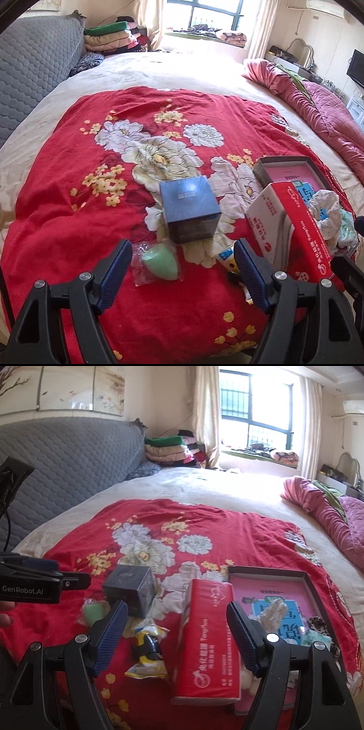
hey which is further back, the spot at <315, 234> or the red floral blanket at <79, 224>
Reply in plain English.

Of the spot at <315, 234> and the red floral blanket at <79, 224>, the one with the larger depth is the red floral blanket at <79, 224>.

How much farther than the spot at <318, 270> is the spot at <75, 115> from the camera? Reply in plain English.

The spot at <75, 115> is more remote from the camera than the spot at <318, 270> by 272 millimeters.

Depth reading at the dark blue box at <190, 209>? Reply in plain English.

The range from the camera to the dark blue box at <190, 209> is 224 millimeters.

